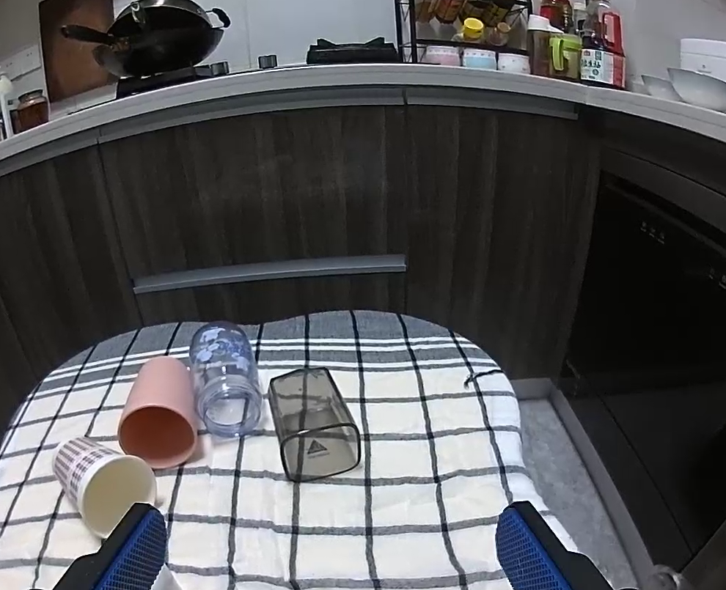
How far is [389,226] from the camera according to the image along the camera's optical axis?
91.9cm

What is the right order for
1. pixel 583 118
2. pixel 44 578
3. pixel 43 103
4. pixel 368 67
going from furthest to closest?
pixel 43 103 > pixel 583 118 > pixel 368 67 > pixel 44 578

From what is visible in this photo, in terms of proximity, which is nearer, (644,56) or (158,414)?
(158,414)

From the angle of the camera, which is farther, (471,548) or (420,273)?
(420,273)

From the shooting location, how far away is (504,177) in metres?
0.881

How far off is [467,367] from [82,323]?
90.2cm

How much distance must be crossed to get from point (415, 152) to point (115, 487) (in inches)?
30.00

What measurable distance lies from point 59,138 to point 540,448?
4.247 feet

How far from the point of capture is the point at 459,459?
1.256 feet

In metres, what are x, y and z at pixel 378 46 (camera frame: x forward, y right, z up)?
(0.941, 0.043, 0.585)

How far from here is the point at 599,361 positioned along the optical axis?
0.883m

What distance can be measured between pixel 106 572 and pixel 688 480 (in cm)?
80.1

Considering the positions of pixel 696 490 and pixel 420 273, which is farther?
pixel 420 273

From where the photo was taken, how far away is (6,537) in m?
0.276

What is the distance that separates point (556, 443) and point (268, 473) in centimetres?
89.2

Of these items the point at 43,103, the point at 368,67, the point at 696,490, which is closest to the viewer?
the point at 696,490

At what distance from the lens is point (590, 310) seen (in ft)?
3.014

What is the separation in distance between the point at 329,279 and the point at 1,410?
0.866 meters

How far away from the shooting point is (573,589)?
0.217ft

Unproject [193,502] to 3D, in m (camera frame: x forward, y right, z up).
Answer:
(0.340, -0.147, -0.175)

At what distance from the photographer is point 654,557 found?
599mm

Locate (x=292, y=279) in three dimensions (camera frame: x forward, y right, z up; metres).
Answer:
(0.949, -0.146, 0.034)

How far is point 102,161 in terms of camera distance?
786 mm
